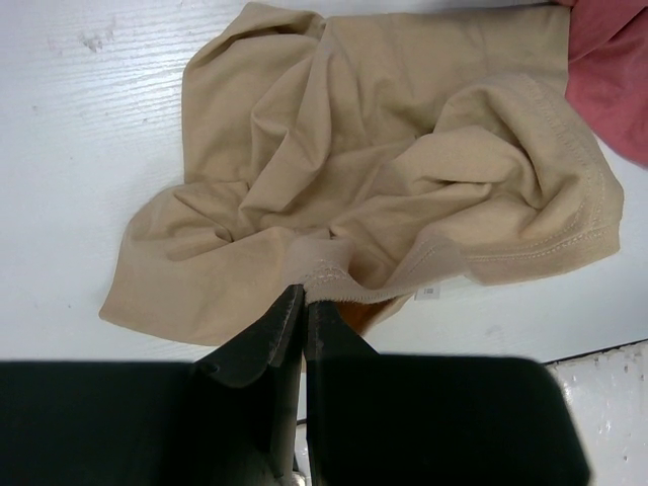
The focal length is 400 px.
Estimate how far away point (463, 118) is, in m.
0.253
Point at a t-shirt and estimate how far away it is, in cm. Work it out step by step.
Pixel: (385, 172)
Endpoints: (185, 174), (616, 178)
Span in pixels = sqrt((616 - 185)^2 + (178 - 174)^2) = 431 px
Physical span ≈ 27.4 cm
Distance = focal length * physical span / span in pixels = 400 * 27.4 / 431 = 25.4 cm
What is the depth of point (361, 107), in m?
0.273
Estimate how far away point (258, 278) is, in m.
0.260
